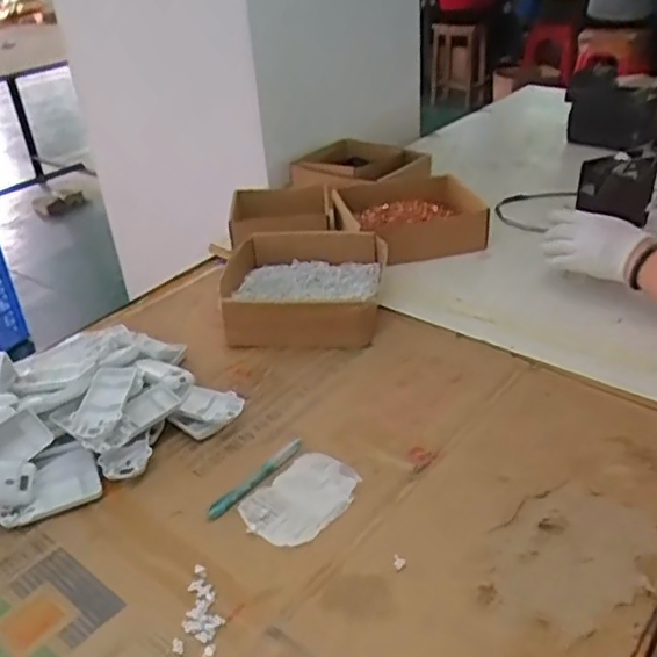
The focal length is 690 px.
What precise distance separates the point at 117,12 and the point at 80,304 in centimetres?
103.8

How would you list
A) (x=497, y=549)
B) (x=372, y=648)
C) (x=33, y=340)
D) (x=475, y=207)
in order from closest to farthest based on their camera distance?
(x=372, y=648)
(x=497, y=549)
(x=475, y=207)
(x=33, y=340)

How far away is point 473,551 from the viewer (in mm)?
597

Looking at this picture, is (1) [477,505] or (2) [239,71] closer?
(1) [477,505]

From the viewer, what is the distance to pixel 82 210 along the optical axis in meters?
2.671

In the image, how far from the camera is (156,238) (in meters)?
1.591

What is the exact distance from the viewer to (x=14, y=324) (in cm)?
203.1

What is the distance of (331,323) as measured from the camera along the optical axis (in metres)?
0.838

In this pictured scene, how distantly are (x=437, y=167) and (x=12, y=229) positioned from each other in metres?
1.842

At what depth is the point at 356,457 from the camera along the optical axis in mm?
704

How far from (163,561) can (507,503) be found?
318 millimetres

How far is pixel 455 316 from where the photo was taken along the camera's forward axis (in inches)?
34.49

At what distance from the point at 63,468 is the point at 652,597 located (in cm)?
54.5

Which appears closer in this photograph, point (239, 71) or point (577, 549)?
point (577, 549)

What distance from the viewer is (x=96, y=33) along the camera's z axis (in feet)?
4.432

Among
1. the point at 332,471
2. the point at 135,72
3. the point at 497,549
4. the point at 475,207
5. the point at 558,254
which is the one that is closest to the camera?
the point at 497,549

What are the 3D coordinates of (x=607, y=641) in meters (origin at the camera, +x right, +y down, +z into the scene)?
(0.213, 0.239, 0.526)

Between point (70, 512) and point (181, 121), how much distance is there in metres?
0.946

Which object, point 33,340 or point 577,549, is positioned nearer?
point 577,549

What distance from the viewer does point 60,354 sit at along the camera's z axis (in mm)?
832

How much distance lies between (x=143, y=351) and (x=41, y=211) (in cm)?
209.6

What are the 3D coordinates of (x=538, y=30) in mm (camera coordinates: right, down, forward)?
(736, -1046, 2416)

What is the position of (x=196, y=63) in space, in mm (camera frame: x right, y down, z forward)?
(-244, -491, 1273)
